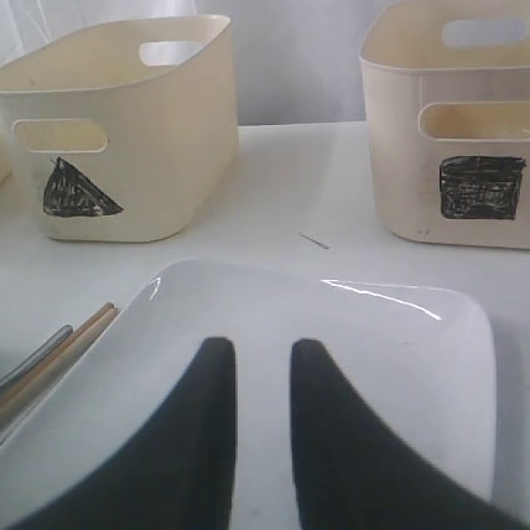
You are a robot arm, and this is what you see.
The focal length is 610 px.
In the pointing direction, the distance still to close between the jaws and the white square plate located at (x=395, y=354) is 9.3in.
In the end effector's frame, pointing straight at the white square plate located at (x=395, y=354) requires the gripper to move down.
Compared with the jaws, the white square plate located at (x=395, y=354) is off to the right.
